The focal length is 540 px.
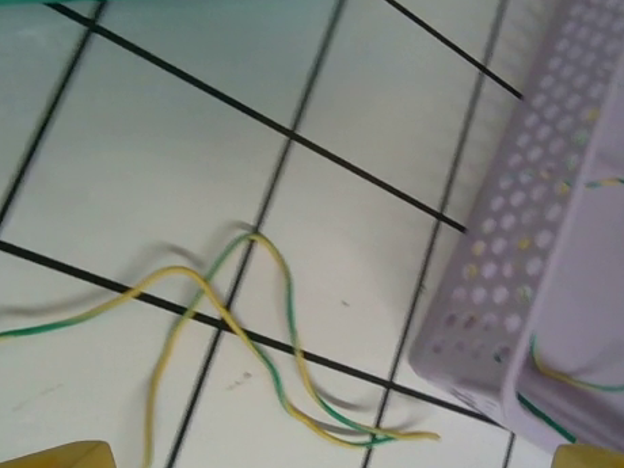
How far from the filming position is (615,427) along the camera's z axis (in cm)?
35.7

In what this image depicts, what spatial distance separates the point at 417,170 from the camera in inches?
12.00

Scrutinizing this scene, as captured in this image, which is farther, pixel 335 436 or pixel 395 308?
pixel 395 308

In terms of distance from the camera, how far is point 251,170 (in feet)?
0.857

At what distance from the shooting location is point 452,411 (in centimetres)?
30.1

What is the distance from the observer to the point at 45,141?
223 mm

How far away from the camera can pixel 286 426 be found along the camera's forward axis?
256 millimetres

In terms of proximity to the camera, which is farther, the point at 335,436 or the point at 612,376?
the point at 612,376

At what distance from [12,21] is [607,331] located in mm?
384

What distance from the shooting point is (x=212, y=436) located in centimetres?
24.0

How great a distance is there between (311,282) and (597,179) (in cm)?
23.0

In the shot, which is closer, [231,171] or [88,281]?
[88,281]

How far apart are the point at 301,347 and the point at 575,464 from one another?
0.189 m

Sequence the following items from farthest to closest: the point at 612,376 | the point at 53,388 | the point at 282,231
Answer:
the point at 612,376
the point at 282,231
the point at 53,388

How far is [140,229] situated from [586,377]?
11.79 inches

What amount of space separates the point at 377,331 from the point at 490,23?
0.675 ft

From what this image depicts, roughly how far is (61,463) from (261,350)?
0.176 meters

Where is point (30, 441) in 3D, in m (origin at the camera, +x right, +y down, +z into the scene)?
(-0.112, 0.082, 0.209)

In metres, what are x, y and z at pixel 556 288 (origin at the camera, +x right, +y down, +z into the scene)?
(0.160, 0.035, 0.343)

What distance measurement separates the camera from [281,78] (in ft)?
0.895

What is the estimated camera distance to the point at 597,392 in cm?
35.2

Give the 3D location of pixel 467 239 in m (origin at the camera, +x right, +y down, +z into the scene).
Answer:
(0.089, 0.003, 0.306)

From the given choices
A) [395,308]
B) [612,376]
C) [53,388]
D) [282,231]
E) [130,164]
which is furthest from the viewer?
[612,376]
